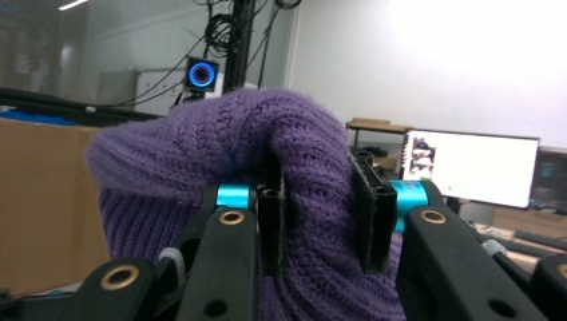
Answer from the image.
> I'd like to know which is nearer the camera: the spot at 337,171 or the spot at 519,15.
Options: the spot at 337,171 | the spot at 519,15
the spot at 337,171
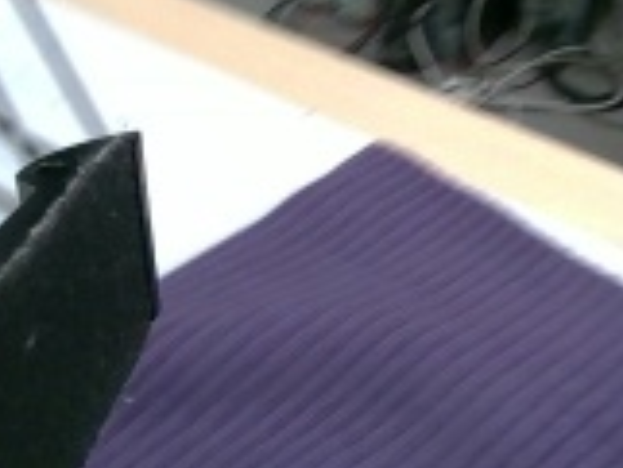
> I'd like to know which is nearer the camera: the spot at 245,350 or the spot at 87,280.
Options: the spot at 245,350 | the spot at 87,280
the spot at 87,280
